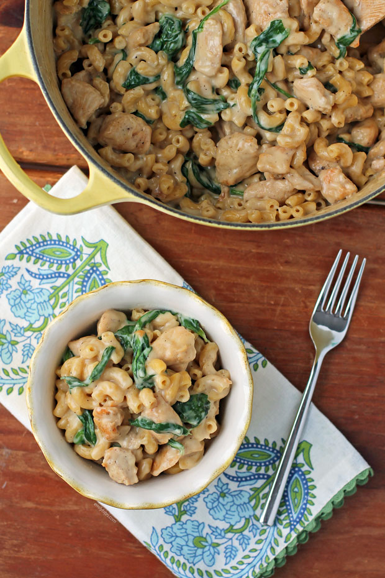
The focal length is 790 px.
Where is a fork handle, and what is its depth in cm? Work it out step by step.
Position in the image: (290, 449)
Edges: (266, 523), (320, 355)
Size in pixels = sqrt((320 - 266)^2 + (523 - 355)^2) = 176 px
Physical size ≈ 12.2 cm
Depth = focal length * physical size / size in pixels = 790 * 12.2 / 176 = 54.8 cm
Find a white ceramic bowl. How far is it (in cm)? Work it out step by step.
Position in the image: (94, 472)
Edges: (112, 283), (159, 507)
Size in pixels = sqrt((159 - 112)^2 + (507 - 283)^2) = 229 px
Physical size ≈ 14.0 cm
Depth = focal length * physical size / size in pixels = 790 * 14.0 / 229 = 48.3 cm
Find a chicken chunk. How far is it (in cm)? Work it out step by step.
Position in the image: (209, 48)
Edges: (206, 75), (213, 18)
Size in pixels = sqrt((213 - 206)^2 + (75 - 18)^2) = 57 px
Physical size ≈ 3.7 cm
Depth = focal length * physical size / size in pixels = 790 * 3.7 / 57 = 51.3 cm
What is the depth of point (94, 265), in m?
0.564
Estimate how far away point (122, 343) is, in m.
0.492
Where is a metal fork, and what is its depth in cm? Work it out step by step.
Position in the image: (323, 341)
Edges: (267, 524), (349, 253)
Size in pixels = sqrt((349 - 267)^2 + (524 - 253)^2) = 283 px
Physical size ≈ 19.9 cm
Depth = focal length * physical size / size in pixels = 790 * 19.9 / 283 = 55.6 cm
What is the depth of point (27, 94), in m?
0.565
